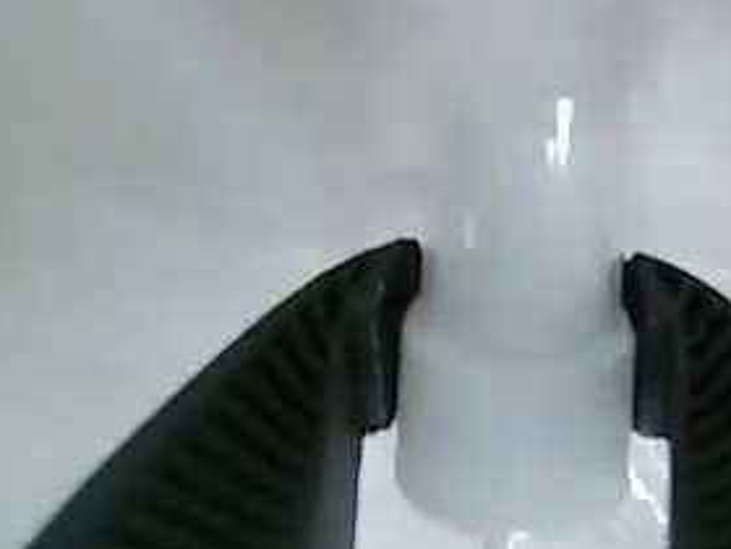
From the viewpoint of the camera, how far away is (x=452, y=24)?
13.8cm

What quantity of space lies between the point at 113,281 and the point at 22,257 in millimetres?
12

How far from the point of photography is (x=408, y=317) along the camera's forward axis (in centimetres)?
13.0

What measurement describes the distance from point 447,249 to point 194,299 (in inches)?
1.70

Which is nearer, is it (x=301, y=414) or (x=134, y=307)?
(x=301, y=414)

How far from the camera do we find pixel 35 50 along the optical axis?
0.146 metres

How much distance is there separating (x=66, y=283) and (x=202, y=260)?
0.059 ft

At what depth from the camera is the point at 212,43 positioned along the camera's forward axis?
0.142m

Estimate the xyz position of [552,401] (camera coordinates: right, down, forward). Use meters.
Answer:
(0.019, 0.013, 0.122)

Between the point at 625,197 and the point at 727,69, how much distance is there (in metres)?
0.021

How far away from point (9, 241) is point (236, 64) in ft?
0.126

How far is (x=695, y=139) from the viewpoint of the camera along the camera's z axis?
141 mm

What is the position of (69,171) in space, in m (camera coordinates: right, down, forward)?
(-0.036, -0.013, 0.152)

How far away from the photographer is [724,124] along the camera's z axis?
140 millimetres

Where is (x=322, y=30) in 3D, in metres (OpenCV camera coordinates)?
(-0.005, -0.029, 0.140)

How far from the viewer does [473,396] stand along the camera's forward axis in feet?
0.403

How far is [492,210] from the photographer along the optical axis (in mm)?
124

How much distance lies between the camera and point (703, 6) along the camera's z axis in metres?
0.134

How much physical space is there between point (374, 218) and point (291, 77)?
21mm
